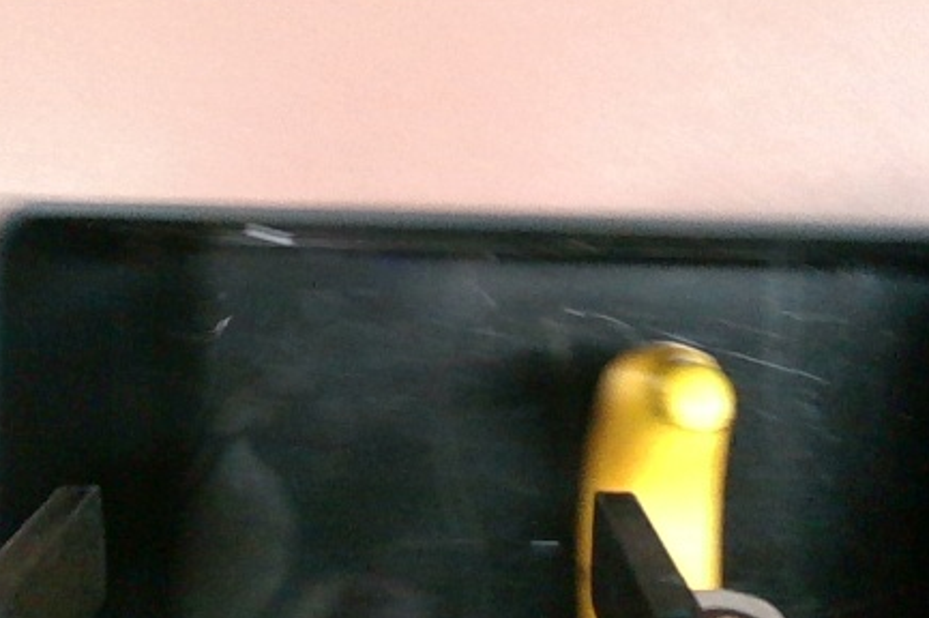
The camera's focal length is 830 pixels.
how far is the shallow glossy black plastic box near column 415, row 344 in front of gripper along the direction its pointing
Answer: Projected onto the approach axis, the distance from the fingertips to the shallow glossy black plastic box near column 415, row 344 comes to 13.0 centimeters.
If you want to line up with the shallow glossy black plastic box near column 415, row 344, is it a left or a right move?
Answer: Horizontally, the shallow glossy black plastic box near column 415, row 344 is offset from the gripper to the right.
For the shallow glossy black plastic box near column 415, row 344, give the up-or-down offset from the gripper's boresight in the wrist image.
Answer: In the eye-in-hand camera, the up/down gap between the gripper's aim and the shallow glossy black plastic box near column 415, row 344 is 0.8 centimeters up.
